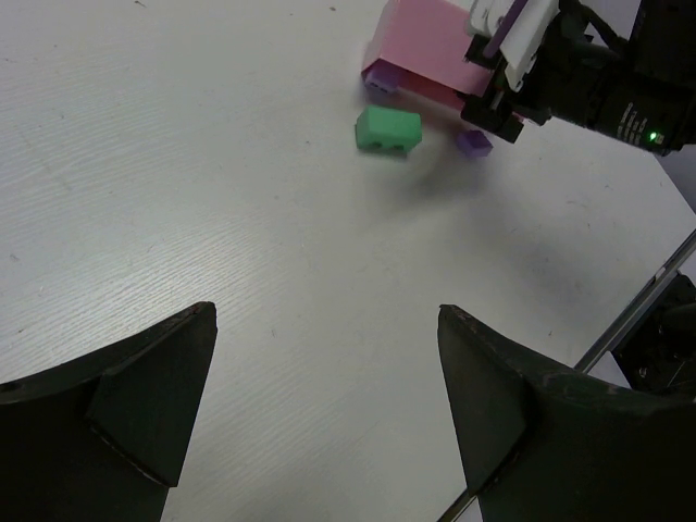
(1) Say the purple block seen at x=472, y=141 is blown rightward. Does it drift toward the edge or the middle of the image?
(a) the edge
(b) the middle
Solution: (a) the edge
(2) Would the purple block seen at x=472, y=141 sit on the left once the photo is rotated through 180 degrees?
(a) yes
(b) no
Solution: (a) yes
